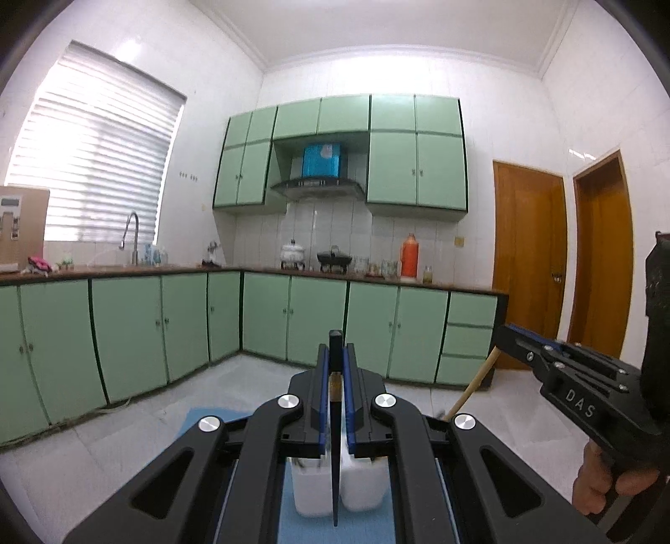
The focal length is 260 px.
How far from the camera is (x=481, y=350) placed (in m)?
1.61

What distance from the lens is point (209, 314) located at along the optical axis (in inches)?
69.37

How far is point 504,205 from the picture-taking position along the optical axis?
1941mm

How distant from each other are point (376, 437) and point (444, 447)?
0.02 m

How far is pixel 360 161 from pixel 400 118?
657 mm

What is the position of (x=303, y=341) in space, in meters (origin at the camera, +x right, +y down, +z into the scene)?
(-0.249, 0.453, 2.004)

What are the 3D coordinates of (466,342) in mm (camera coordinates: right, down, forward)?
(944, 414, 1640)

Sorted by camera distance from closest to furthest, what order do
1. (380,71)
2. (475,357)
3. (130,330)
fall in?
(130,330) < (475,357) < (380,71)

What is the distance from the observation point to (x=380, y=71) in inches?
83.44

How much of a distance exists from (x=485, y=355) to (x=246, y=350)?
6.518ft

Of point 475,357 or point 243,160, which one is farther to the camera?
point 243,160

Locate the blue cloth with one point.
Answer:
(289, 527)

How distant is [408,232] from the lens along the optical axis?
87.58 inches

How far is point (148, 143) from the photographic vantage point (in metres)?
1.41

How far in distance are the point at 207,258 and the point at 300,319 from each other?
46.71 inches

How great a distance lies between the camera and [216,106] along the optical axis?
6.488 feet

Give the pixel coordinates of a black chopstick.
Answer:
(335, 460)

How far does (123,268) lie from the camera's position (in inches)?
43.98

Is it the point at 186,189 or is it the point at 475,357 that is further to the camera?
the point at 186,189
